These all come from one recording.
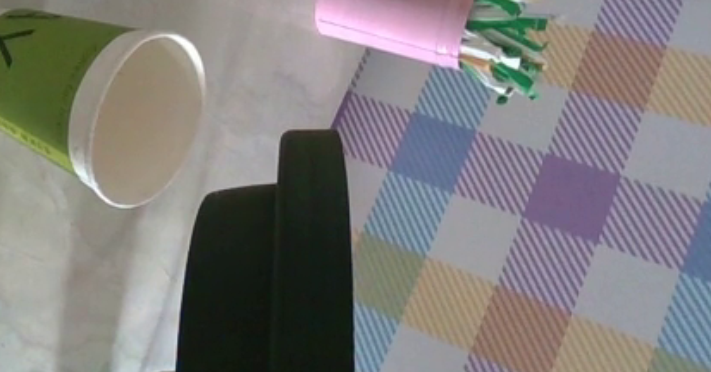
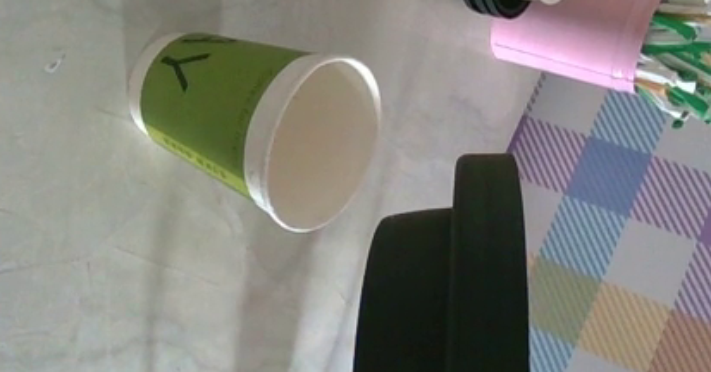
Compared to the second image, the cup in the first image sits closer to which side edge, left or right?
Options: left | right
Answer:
left
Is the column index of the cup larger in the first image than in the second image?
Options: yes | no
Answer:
no
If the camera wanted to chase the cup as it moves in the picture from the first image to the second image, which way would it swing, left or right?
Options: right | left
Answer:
right
